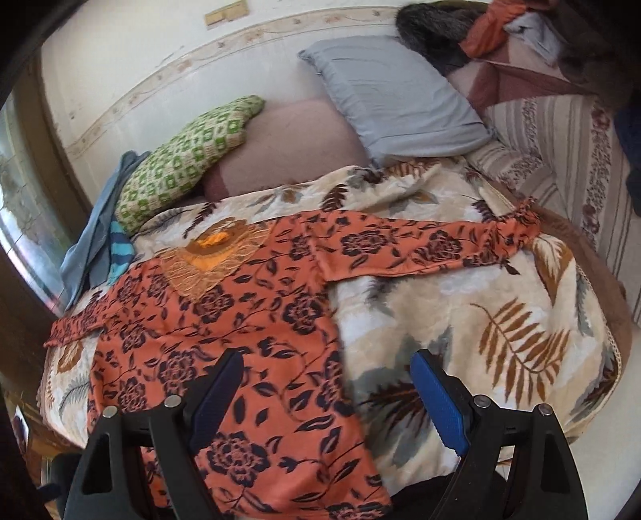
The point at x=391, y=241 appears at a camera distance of 382 millimetres.
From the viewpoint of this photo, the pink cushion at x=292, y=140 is 611 millimetres away.
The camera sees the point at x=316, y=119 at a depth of 596 millimetres.
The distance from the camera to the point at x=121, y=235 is 553 millimetres.
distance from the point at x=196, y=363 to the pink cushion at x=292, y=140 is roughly 614 millimetres
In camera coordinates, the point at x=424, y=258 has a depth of 331 millimetres.
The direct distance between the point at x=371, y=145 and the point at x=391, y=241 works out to 290 millimetres.
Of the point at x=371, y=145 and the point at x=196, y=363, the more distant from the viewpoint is the point at x=371, y=145.
